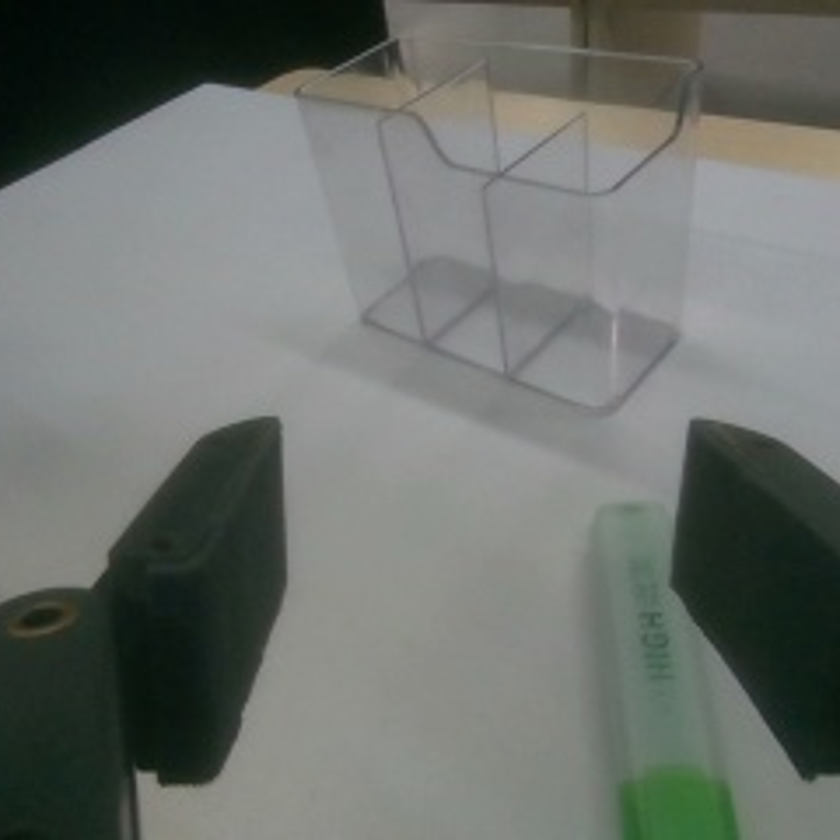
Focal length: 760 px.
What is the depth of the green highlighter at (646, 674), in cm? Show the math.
True size ≈ 2.5 cm
Edge pixels: (602, 681), (702, 667)
Size in the image = √((702 - 602)² + (681 - 667)²) = 101 px
Distance from the camera = focal length · true size / size in the image = 760 · 2.5 / 101 = 18.8 cm
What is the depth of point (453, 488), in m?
0.26
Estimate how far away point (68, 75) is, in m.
1.12
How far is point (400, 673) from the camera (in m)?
0.21
